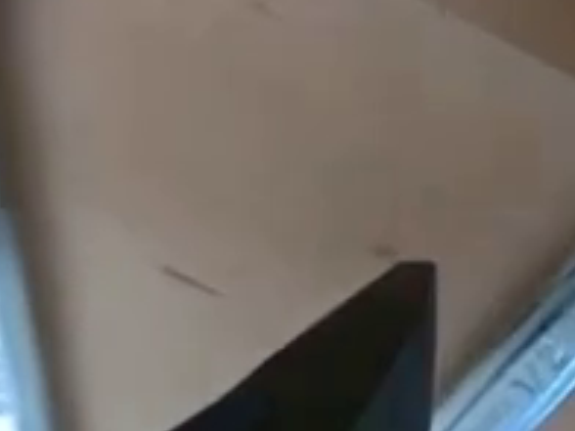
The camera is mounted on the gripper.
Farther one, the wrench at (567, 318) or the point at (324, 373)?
wrench at (567, 318)
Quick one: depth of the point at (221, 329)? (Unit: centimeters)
12.8
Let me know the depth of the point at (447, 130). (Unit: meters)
0.111
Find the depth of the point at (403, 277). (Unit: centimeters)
10.0
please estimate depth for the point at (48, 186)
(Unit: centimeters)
12.5
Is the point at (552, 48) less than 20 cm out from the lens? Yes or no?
Yes
